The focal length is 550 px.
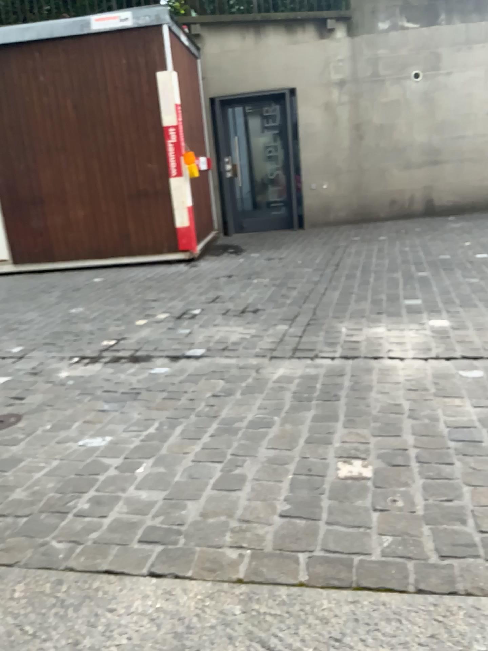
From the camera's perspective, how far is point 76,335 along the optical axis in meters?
3.54

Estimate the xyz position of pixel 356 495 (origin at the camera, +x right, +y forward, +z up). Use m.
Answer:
(0.30, 1.43, -0.47)

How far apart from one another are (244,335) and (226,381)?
80 centimetres

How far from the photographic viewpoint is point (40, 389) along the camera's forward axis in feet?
8.38

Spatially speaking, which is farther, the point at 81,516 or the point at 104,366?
the point at 104,366

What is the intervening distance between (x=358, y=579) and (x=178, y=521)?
0.48m

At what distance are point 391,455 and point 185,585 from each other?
30.1 inches

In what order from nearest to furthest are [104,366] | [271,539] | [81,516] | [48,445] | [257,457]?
[271,539] < [81,516] < [257,457] < [48,445] < [104,366]

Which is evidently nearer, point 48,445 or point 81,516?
point 81,516

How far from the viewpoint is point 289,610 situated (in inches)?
42.0

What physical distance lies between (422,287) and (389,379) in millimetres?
1847

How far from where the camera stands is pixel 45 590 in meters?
1.19

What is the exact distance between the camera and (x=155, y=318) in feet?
12.6

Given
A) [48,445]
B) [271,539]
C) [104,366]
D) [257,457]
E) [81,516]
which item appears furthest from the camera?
[104,366]

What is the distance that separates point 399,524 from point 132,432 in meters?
1.03

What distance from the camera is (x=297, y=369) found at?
2.58 meters

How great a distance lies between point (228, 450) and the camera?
1777 millimetres

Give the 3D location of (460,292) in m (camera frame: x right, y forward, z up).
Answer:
(1.50, 3.78, 0.18)

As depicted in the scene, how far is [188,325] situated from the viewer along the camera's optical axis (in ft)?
11.8

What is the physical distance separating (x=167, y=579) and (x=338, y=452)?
0.70m

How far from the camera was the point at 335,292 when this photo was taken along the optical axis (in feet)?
13.4

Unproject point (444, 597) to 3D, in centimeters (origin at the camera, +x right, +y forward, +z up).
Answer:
(39, 106, -54)
